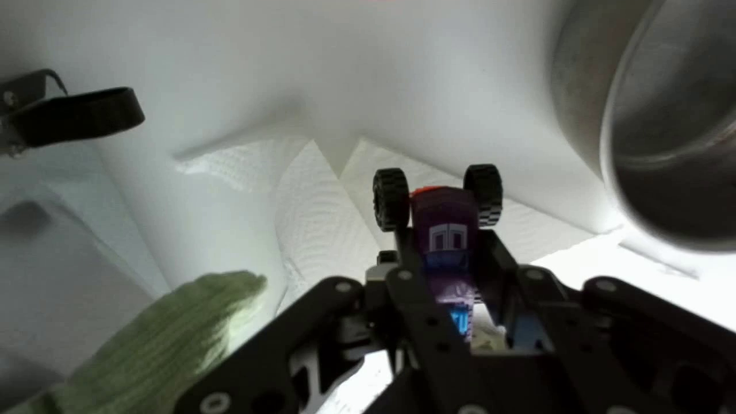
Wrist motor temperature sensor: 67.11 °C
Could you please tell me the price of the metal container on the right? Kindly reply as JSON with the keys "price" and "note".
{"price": null, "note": "Sorry, the price can't be told from the photo."}
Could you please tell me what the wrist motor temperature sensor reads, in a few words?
It reads 67.11 °C.
Determine whether the toy car located at <446, 224> is positioned at a distance of less than 0.27m from the camera. Reply YES or NO.
YES
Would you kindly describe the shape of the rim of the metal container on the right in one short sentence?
The visible part of its rim is curved and rounded.
I'd like the distance from the camera to the spot at <687, 268>. Answer in a sentence.
The depth of the spot at <687, 268> is 0.316m.
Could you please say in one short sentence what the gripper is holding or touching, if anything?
The gripper appears to be holding a small purple toy vehicle with black wheels.
